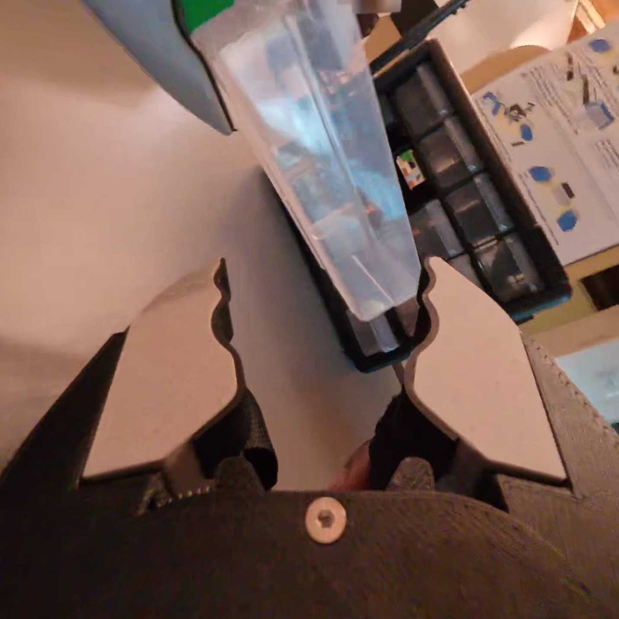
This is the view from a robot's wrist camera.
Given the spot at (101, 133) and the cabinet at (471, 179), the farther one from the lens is the cabinet at (471, 179).
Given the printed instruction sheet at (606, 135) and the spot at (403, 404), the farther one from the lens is the printed instruction sheet at (606, 135).
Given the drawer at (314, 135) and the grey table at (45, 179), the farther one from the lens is the grey table.
